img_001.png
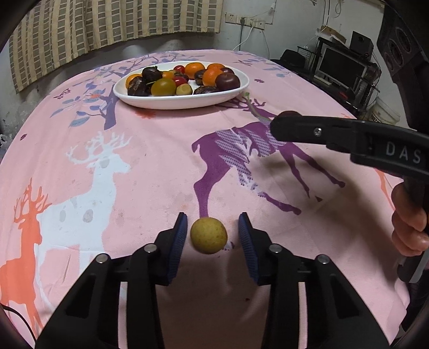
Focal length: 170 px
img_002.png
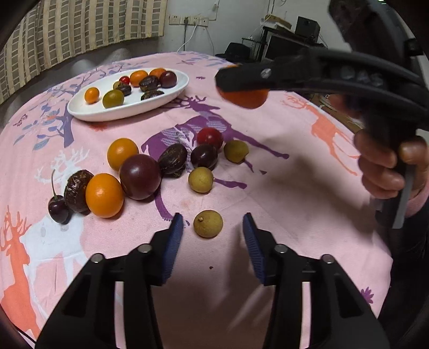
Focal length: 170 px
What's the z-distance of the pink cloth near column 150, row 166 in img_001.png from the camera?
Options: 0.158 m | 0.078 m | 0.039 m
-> 0.158 m
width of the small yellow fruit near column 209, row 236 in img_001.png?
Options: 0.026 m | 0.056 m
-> 0.026 m
